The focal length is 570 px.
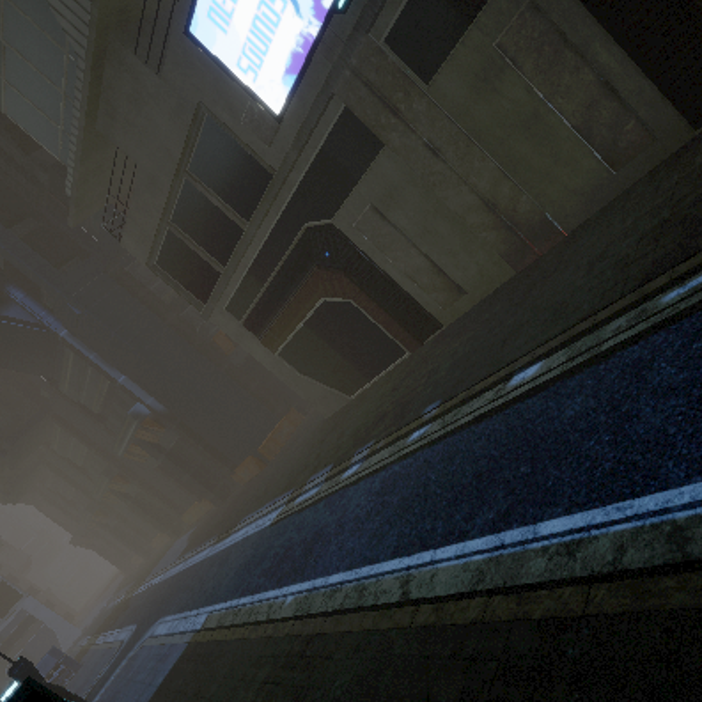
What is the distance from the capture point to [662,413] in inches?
207

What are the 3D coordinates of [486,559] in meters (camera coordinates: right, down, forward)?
(1.48, 2.27, 5.92)

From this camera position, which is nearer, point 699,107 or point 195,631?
point 699,107

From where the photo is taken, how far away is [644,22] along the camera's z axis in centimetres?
983

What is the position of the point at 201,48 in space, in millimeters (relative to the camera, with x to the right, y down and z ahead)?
(-3534, -7148, 14345)

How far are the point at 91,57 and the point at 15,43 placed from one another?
4893mm

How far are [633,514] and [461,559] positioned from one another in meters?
2.33

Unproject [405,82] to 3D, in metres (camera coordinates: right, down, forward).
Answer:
(1.18, -5.64, 12.45)

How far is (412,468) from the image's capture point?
33.0 feet

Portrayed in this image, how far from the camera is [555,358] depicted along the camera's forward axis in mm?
8341

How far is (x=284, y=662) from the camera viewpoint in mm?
8422

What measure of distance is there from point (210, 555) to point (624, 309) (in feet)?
64.3

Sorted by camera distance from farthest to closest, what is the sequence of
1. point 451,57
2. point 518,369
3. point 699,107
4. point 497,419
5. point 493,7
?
point 451,57
point 493,7
point 699,107
point 518,369
point 497,419

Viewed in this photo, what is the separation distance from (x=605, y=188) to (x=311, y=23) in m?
7.11

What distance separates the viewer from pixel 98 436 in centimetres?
3764

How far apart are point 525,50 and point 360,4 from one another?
353 cm

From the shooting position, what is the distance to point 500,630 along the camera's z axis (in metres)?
4.89

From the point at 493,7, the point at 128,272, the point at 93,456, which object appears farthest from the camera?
the point at 93,456

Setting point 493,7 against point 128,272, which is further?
point 128,272

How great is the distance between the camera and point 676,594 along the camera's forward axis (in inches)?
144

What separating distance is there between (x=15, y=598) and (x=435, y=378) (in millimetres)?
56700

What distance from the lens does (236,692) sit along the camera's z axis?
360 inches

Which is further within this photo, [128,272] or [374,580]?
[128,272]
